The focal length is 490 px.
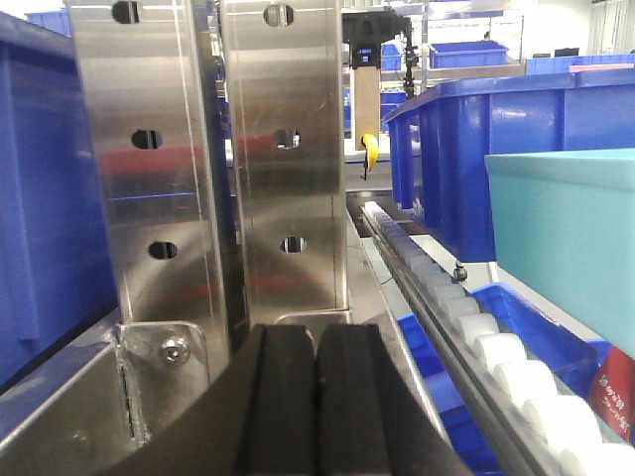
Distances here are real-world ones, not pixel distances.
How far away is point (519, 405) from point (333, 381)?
8.92 inches

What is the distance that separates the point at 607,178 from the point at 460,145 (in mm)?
199

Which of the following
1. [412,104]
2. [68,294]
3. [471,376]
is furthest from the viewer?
[412,104]

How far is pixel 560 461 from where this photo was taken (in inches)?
9.13

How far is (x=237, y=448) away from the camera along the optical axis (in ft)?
0.23

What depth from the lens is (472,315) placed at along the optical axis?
35.5 centimetres

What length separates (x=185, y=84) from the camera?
0.673 feet

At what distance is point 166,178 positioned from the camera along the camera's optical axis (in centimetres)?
21.6

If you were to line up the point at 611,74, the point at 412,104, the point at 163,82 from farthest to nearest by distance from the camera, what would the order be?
the point at 412,104 → the point at 611,74 → the point at 163,82

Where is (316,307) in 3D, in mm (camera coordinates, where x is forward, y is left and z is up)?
(261, -10, -49)

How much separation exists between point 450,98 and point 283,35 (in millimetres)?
289

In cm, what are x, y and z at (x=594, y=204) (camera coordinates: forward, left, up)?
(27.6, -16.7, 0.6)

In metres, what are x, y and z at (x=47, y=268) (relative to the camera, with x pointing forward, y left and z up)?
(0.246, 0.124, -0.026)

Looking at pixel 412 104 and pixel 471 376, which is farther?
pixel 412 104

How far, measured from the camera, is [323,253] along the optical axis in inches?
9.91

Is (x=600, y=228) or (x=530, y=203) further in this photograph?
(x=530, y=203)

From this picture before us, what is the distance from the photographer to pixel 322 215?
244 millimetres

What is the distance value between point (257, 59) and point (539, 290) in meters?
0.27

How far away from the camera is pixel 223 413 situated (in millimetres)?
82

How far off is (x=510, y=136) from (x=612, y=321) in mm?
231

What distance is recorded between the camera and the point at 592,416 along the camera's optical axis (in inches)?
9.88

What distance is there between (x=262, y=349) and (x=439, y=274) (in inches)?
15.82
